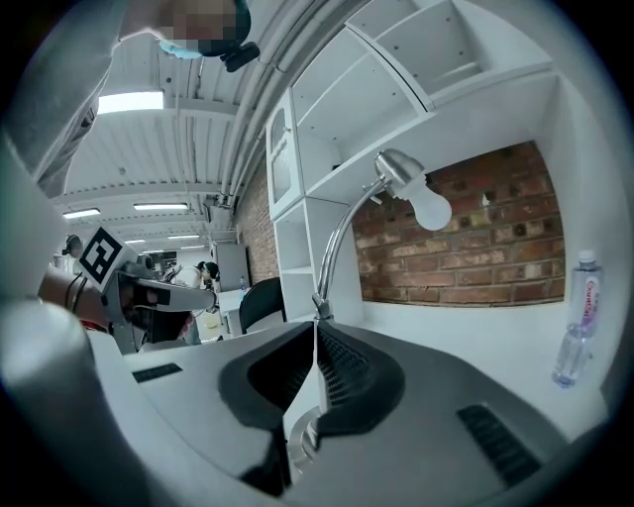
Please tell me the depth of the surface at column 218, row 154 as seen from the camera. Answer in inches. Return JSON.
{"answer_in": 73.4}
If I'm looking through this camera, how far away is the surface at column 264, row 152? Answer in inches. Return JSON.
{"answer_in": 66.2}
Please report the distance between the lens and the surface at column 289, row 147. Answer in inches. Return JSON.
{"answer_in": 20.2}
Give me the range from the camera to the surface at column 399, row 288. Answer in inches. Return JSON.
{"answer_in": 21.4}
Depth estimate for the surface at column 194, row 227, please. Answer in inches. Return JSON.
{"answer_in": 143.7}
In this picture, how far from the camera is the surface at column 238, row 306? Answer in inches. Return JSON.
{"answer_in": 41.6}
Guess how far the surface at column 307, row 200 is from the lens. Answer in inches. Return JSON.
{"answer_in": 19.2}
The surface at column 194, row 227 and the surface at column 307, row 200: distance? Answer in inches. Return JSON.
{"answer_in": 189.2}
